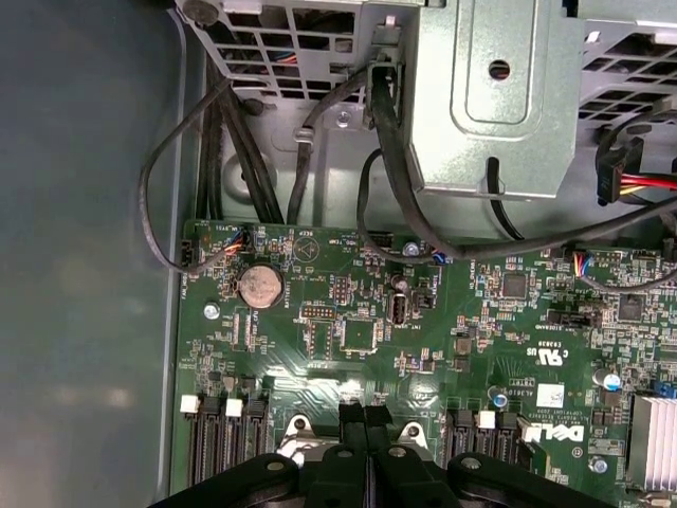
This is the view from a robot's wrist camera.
The surface at (613, 139) and the green circuit board at (476, 349) are 11 cm apart.
The depth of the surface at (323, 478) is 10 cm.
From the viewpoint of this photo, the green circuit board at (476, 349) is 20 cm away.
The surface at (641, 300) lies at roughly 20 cm from the camera.
